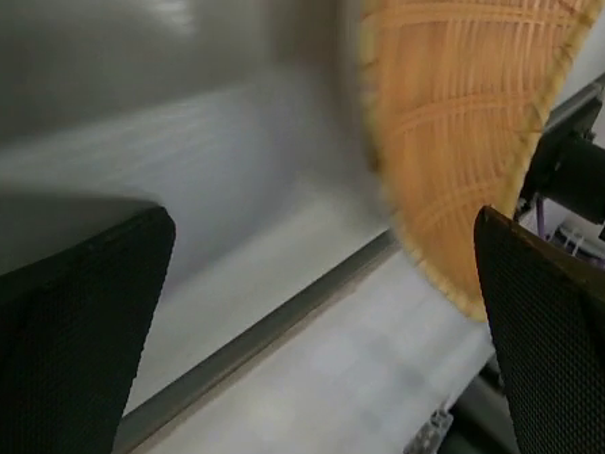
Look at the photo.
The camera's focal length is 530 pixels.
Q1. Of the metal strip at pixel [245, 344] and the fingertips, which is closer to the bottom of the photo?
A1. The metal strip at pixel [245, 344] is nearer the bottom of the photo than the fingertips.

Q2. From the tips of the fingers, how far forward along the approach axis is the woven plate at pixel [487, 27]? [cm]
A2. The woven plate at pixel [487, 27]: 9.3 cm.

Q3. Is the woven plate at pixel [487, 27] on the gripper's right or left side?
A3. I'd say right.

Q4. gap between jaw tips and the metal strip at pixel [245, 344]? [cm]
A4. 9.4 cm in a straight line.

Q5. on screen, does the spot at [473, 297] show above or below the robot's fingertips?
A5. In the 2D image, the spot at [473, 297] is below the robot's fingertips.

